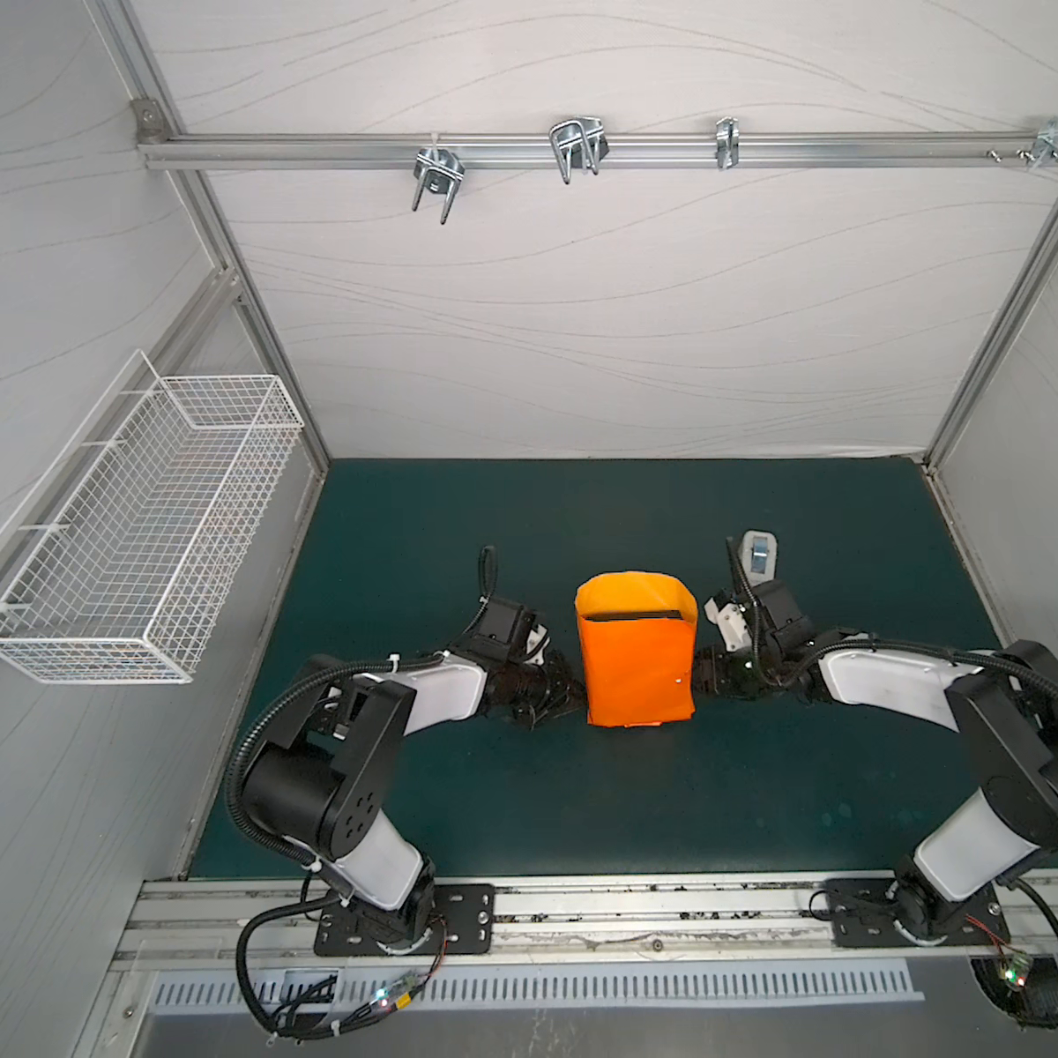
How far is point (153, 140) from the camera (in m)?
0.786
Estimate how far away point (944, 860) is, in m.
0.625
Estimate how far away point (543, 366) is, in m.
1.109
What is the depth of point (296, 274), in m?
0.982
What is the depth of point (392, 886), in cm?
62.0
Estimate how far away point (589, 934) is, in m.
0.745
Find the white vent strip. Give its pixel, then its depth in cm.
(778, 982), 71.6 cm
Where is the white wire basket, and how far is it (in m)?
(127, 555), 0.703 m
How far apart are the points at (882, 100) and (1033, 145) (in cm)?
19.3
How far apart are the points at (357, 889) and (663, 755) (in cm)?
43.7
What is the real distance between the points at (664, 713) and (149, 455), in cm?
71.9
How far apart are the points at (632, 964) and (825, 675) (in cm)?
39.8
